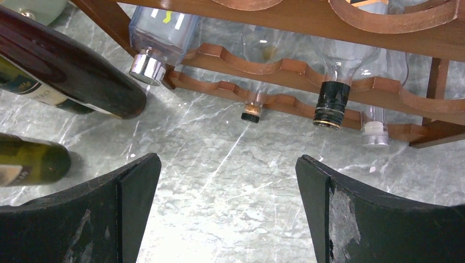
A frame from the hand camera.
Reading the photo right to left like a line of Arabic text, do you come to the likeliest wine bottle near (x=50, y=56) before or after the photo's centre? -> after
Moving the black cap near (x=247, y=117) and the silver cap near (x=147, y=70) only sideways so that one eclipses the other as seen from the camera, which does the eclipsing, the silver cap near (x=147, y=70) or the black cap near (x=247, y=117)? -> the silver cap
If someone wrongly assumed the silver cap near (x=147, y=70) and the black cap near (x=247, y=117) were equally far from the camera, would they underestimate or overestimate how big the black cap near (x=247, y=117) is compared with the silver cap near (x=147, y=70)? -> underestimate
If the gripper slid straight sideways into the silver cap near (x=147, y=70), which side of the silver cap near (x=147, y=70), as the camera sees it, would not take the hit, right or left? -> left
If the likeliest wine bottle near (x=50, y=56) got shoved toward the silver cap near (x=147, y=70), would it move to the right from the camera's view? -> yes
